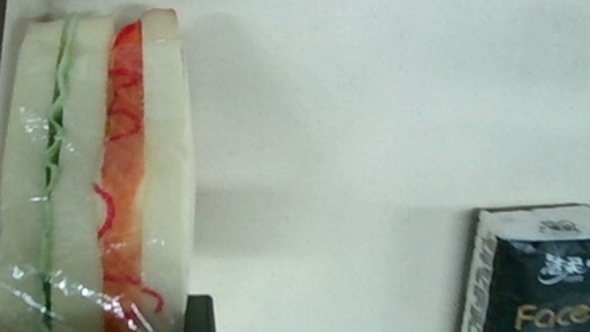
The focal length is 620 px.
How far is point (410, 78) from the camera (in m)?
0.240
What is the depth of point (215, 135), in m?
0.233
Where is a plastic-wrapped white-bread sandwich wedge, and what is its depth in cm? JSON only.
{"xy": [90, 182], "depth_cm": 15.9}
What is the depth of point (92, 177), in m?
0.159
